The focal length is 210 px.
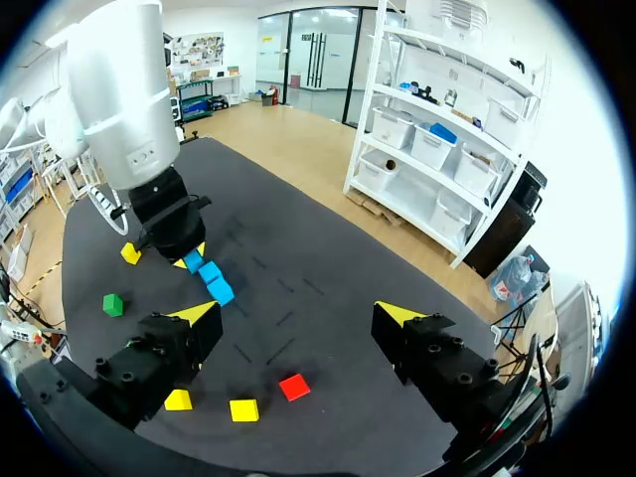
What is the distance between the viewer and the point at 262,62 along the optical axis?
332.1 cm

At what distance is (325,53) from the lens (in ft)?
8.288

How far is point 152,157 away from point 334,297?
0.325 metres

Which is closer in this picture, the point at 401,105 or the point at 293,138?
the point at 401,105

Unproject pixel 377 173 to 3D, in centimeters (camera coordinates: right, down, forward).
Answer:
(54.6, -44.1, 147.9)

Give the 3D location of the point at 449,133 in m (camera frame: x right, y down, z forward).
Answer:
(1.024, -0.694, 1.103)

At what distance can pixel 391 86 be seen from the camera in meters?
1.331

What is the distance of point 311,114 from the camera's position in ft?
10.990

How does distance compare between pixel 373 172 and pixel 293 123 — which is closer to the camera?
pixel 373 172

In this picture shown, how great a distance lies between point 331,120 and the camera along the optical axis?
127.16 inches

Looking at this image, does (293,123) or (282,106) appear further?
(282,106)

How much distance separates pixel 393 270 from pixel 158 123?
43.4cm

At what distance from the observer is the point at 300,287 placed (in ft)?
1.144

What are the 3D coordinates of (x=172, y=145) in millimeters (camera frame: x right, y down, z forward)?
(-132, -86, 166)

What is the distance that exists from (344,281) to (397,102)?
171.5 cm

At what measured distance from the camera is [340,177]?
6.487 feet

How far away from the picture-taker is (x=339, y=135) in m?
2.778

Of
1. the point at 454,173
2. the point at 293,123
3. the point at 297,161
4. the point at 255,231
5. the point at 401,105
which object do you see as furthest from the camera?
the point at 293,123

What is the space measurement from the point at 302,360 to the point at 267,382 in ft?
0.199

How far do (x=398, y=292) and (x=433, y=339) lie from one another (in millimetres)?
327

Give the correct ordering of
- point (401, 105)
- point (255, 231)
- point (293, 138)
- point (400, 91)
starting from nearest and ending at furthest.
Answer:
point (255, 231) → point (400, 91) → point (401, 105) → point (293, 138)

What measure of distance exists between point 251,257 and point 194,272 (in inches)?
4.45

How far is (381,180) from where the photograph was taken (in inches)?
58.51
